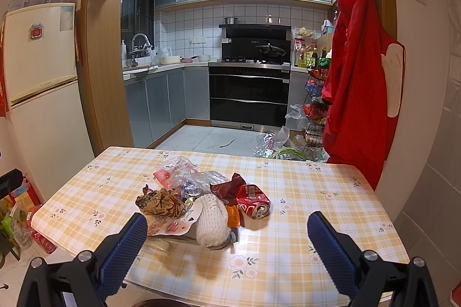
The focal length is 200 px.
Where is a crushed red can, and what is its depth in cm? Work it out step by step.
Pixel: (252, 200)
Edge pixels: (239, 187), (266, 215)
Span in the image = sqrt((266 - 239)^2 + (215 - 187)^2) = 39 px
Physical span: about 10.9 cm
Depth = focal length * physical span / span in the image = 200 * 10.9 / 39 = 55.9 cm
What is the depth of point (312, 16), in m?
1.887
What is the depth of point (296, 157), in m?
1.511
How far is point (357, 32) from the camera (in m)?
0.504
